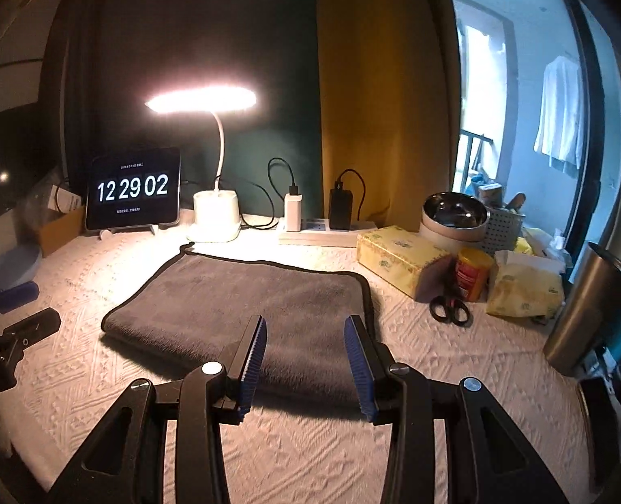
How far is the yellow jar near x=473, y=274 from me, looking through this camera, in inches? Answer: 11.4 inches.
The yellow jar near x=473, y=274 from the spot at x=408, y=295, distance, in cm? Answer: My estimate is 9.9 centimeters.
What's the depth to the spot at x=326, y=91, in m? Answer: About 0.392 meters from the camera.
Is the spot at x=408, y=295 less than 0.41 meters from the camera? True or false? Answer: True
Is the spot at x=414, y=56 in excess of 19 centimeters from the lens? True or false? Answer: True
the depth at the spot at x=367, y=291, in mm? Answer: About 307 millimeters.
